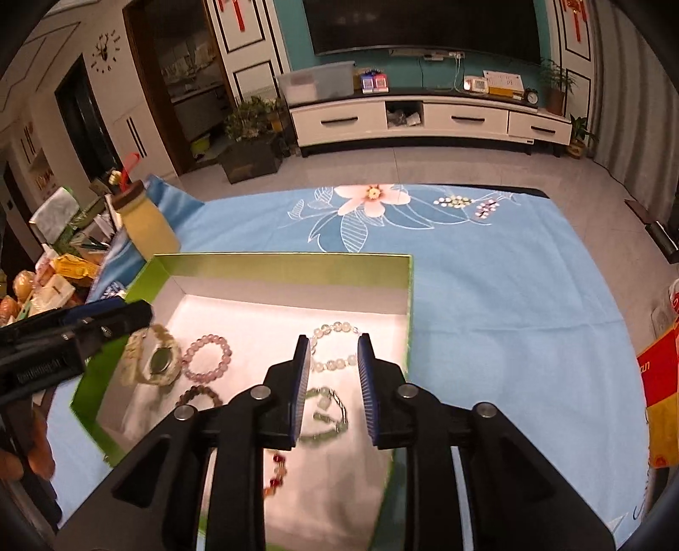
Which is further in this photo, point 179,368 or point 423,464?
point 179,368

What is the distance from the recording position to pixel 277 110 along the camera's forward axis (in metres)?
1.551

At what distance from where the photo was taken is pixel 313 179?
144.2cm

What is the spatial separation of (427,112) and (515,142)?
68.1 cm

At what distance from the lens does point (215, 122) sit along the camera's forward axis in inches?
109.09

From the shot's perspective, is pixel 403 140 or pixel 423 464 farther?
pixel 403 140

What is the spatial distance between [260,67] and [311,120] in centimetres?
66.9

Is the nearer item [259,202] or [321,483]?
[321,483]

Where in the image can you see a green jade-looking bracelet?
(325,418)

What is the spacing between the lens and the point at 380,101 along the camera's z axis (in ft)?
4.323

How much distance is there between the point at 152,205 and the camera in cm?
32.5

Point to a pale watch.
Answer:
[153, 360]

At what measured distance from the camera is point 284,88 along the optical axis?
4.334ft

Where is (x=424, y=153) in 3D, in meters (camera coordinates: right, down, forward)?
(0.568, -0.786, 1.479)

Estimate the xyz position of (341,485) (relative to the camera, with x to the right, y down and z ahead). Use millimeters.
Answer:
(4, 146, 138)

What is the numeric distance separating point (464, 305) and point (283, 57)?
2.004 metres

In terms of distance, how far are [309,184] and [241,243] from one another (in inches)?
45.88

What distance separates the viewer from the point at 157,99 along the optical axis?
1.603m

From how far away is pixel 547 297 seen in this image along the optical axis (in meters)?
0.204
